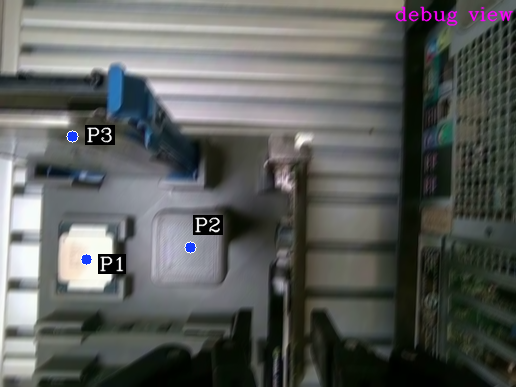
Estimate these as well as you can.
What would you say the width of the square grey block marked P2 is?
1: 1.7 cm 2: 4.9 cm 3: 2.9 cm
3
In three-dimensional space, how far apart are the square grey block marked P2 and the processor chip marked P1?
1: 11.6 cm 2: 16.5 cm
2
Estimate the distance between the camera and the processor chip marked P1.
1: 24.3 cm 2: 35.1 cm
1
